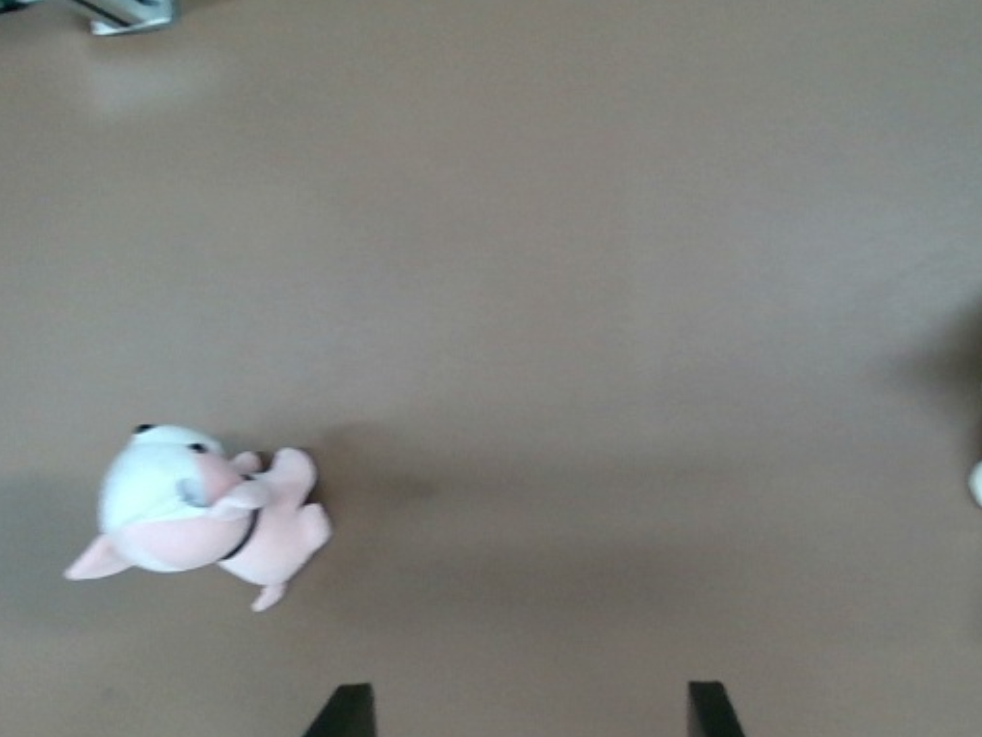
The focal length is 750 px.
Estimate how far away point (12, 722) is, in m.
0.819
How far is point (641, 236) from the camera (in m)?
0.588
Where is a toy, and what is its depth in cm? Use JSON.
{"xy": [182, 508], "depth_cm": 53.6}
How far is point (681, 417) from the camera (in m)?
0.596
